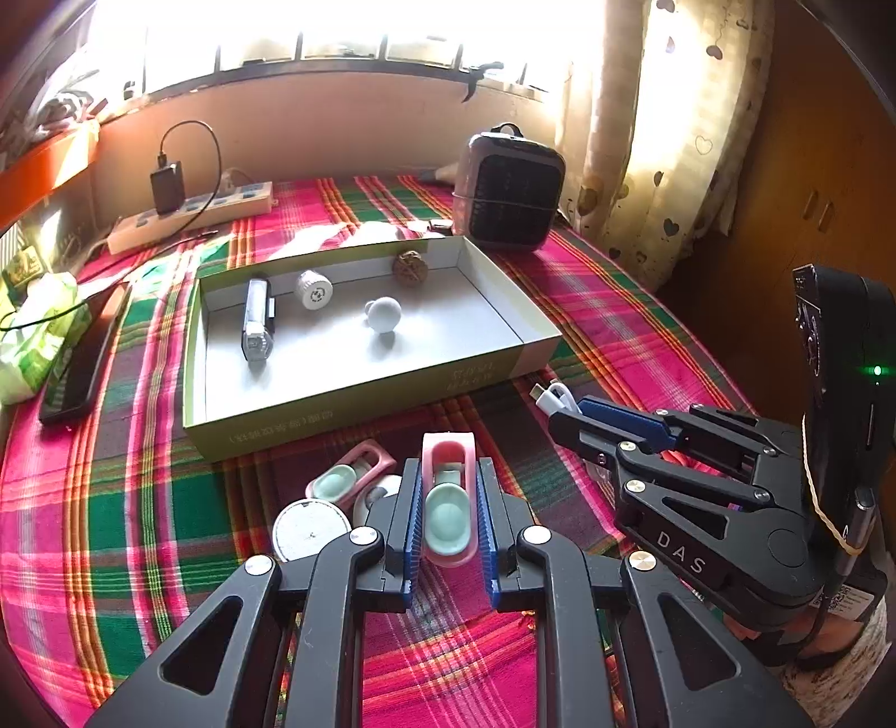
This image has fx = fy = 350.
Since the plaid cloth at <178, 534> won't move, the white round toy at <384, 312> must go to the left in the image to meet it.
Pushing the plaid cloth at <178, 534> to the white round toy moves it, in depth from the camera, farther
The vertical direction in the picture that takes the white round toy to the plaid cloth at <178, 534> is down.
